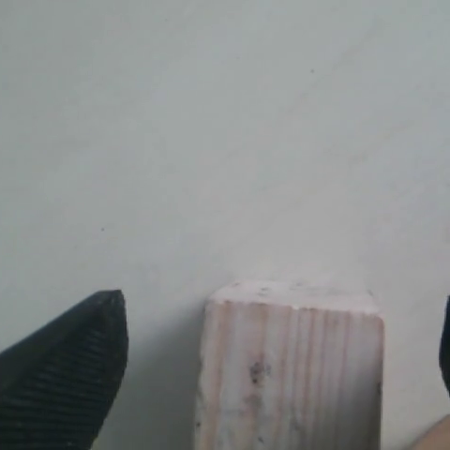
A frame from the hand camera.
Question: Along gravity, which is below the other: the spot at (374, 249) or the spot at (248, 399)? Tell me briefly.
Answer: The spot at (374, 249) is lower.

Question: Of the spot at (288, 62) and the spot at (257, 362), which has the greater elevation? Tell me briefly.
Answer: The spot at (257, 362) is higher.

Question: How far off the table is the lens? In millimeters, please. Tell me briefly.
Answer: It's 168 millimeters up.

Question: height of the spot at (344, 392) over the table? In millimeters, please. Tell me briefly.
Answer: Its height is 50 millimeters.

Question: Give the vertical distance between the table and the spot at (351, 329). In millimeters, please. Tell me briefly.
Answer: It's 49 millimeters up.

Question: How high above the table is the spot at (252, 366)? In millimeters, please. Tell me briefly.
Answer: Its height is 50 millimeters.

